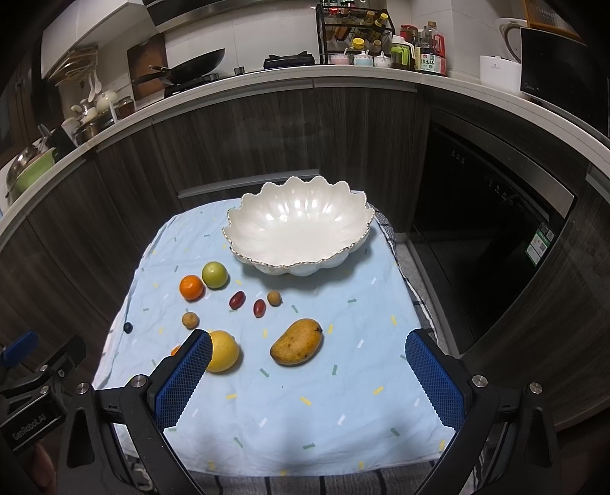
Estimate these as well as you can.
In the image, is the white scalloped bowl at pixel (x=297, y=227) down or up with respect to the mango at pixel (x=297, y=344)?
up

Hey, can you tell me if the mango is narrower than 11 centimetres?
yes

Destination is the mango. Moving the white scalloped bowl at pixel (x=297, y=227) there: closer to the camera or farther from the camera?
closer

